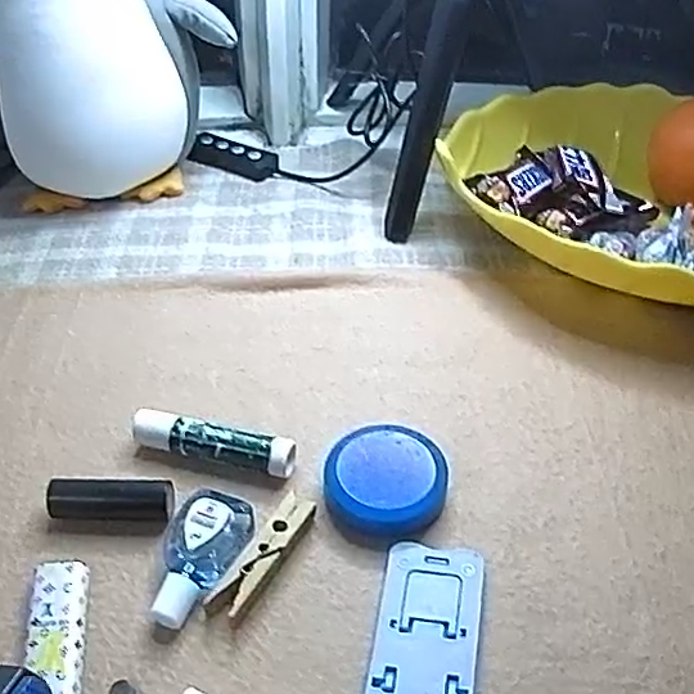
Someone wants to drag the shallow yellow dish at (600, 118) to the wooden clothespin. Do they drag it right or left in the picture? Left
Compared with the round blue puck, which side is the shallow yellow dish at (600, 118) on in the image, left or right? Right
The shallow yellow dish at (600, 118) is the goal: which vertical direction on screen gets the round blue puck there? Up
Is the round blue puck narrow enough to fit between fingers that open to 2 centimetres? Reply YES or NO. NO
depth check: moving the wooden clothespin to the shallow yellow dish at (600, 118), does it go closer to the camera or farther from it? Farther
